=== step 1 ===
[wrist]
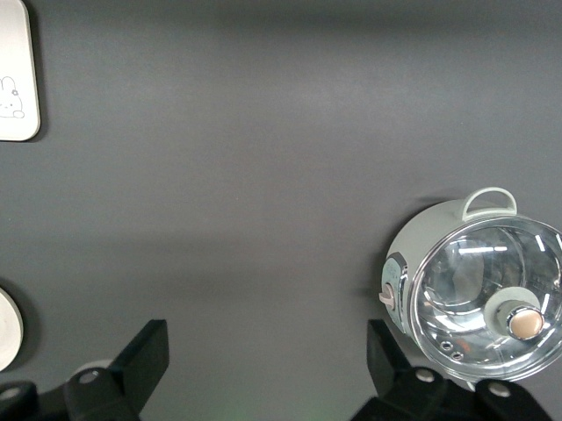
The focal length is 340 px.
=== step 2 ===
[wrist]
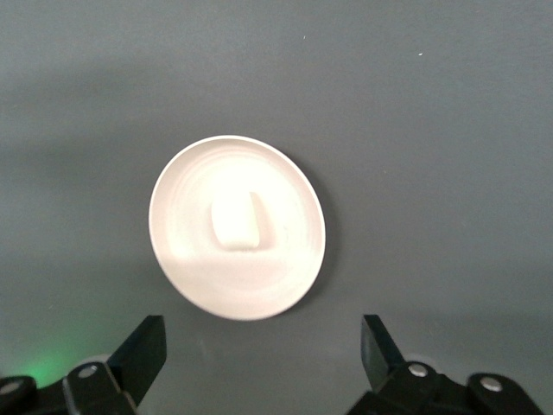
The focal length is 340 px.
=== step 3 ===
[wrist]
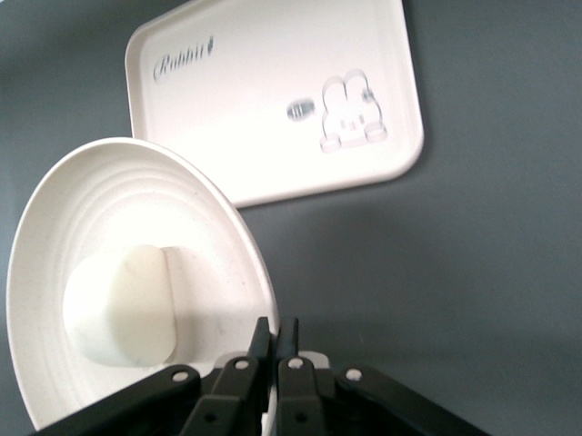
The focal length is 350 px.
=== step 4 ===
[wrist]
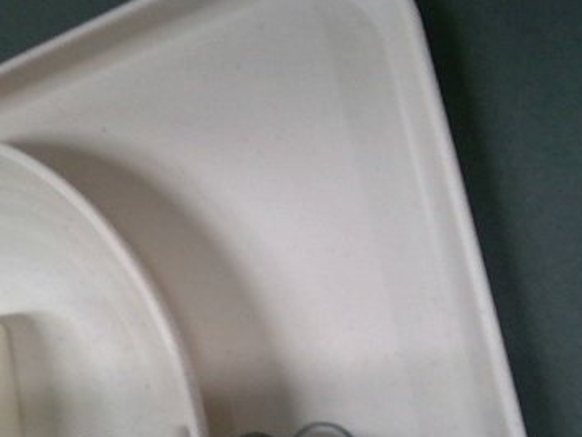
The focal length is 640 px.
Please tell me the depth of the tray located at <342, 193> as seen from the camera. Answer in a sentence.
The tray located at <342, 193> sits 6.3in from the camera.
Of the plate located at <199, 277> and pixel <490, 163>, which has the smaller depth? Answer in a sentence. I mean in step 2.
Between the plate located at <199, 277> and pixel <490, 163>, the one closer to the camera is pixel <490, 163>.
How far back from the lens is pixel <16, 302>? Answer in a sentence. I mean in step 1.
Seen from the camera, pixel <16, 302> lies at a depth of 23.7in.
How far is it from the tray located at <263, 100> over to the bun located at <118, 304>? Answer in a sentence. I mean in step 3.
The actual distance between the tray located at <263, 100> and the bun located at <118, 304> is close to 9.2in.
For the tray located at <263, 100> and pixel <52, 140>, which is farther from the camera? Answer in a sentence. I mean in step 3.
Between pixel <52, 140> and the tray located at <263, 100>, the one that lies farther from the camera is pixel <52, 140>.
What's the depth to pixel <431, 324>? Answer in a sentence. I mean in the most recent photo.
Pixel <431, 324> sits 5.9in from the camera.
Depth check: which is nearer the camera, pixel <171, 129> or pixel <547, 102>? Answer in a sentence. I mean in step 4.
Of pixel <171, 129> and pixel <547, 102>, nearest the camera position is pixel <547, 102>.
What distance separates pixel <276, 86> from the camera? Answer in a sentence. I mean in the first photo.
Measured from the camera, pixel <276, 86> is 20.7in away.
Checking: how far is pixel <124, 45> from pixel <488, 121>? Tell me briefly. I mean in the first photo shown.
Straight-line distance, pixel <124, 45> to pixel <488, 121>: 22.8in.
